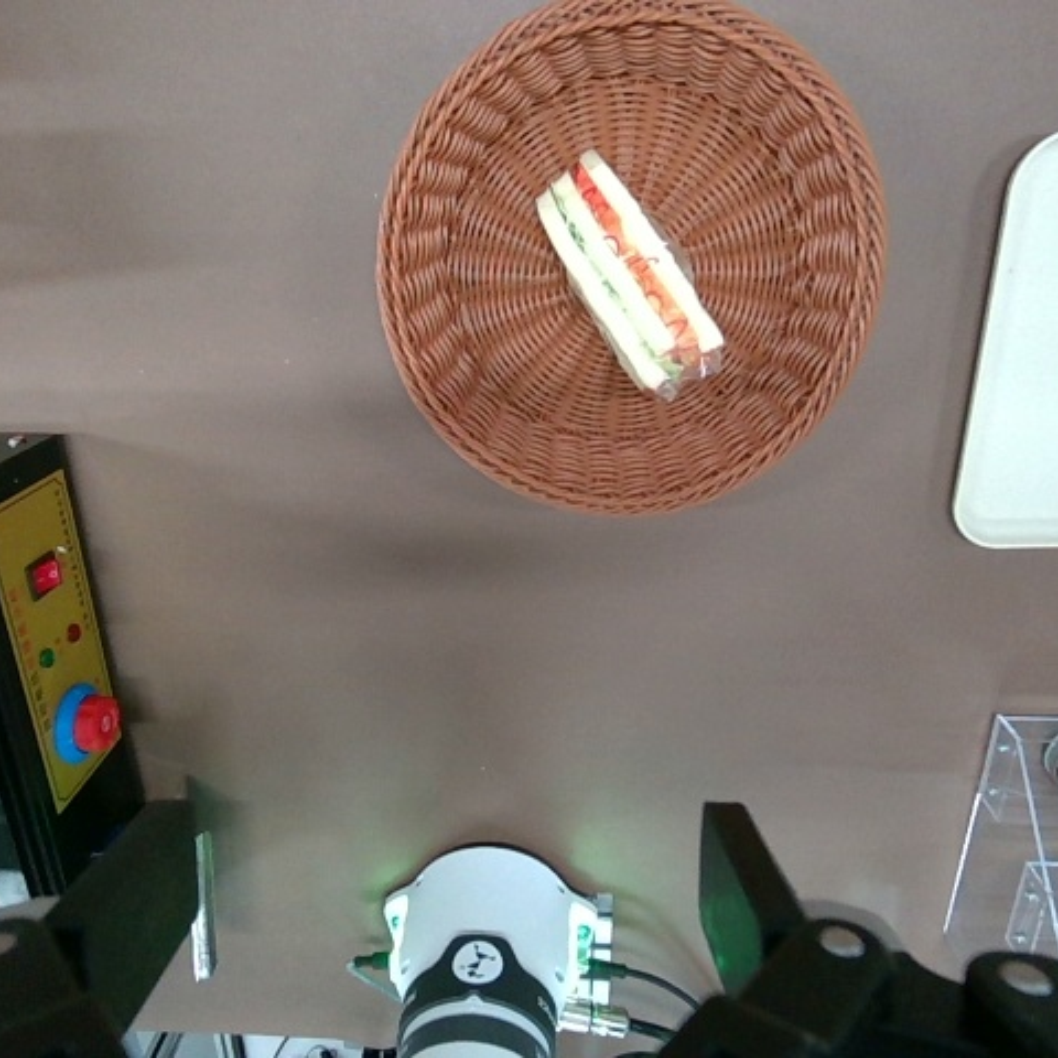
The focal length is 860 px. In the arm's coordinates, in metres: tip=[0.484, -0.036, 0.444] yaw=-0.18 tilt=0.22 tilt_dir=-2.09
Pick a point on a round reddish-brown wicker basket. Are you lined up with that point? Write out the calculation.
Round reddish-brown wicker basket: pixel (472, 375)
Where the gripper would land: (544, 382)
Error right in the picture ≈ -0.047 m
Error up in the picture ≈ 0.006 m
Picture right, in the arm's axes = (cos(yaw), sin(yaw)) = (cos(-0.18), sin(-0.18)) = (0.984, -0.179)
Picture up, in the arm's axes = (-sin(yaw), cos(yaw)) = (0.179, 0.984)
Move = error right × picture right + error up × picture up = -0.047 × (0.984, -0.179) + 0.006 × (0.179, 0.984) = (-0.045, 0.014) m
Goal = tip + move = (0.484, -0.036) + (-0.045, 0.014) = (0.439, -0.022) m
Length of the move = √((-0.045)² + 0.014²) = 0.047 m
Lined up (within 0.02 m)? 0.047 ≥ 0.02, so no
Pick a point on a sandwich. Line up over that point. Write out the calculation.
Sandwich: pixel (629, 274)
Where the gripper would land: (544, 382)
Error right in the picture ≈ 0.048 m
Error up in the picture ≈ 0.075 m
Picture right, in the arm's axes = (cos(yaw), sin(yaw)) = (cos(-0.18), sin(-0.18)) = (0.984, -0.179)
Picture up, in the arm's axes = (-sin(yaw), cos(yaw)) = (0.179, 0.984)
Move = error right × picture right + error up × picture up = 0.048 × (0.984, -0.179) + 0.075 × (0.179, 0.984) = (0.061, 0.065) m
Goal = tip + move = (0.484, -0.036) + (0.061, 0.065) = (0.545, 0.029) m
Length of the move = √(0.061² + 0.065²) = 0.089 m
Lined up before the move (within 0.02 m)? 0.089 ≥ 0.02, so no
